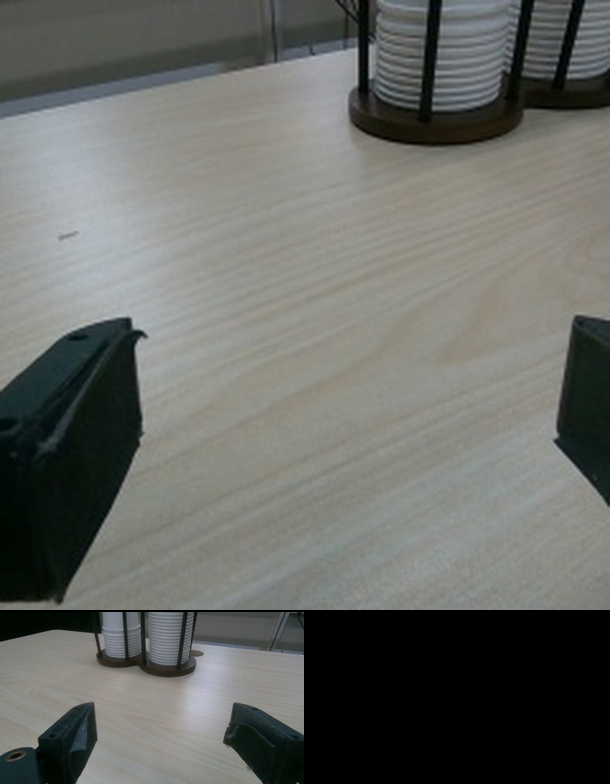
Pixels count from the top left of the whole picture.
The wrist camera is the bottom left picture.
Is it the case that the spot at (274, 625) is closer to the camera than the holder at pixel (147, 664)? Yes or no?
no
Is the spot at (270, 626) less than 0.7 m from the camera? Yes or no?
no
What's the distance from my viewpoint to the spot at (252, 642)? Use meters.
about 1.491 m
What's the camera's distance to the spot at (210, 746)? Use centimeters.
about 16.8 cm
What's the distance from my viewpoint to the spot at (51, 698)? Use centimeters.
about 23.7 cm
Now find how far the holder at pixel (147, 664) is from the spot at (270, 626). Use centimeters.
about 151.1 cm
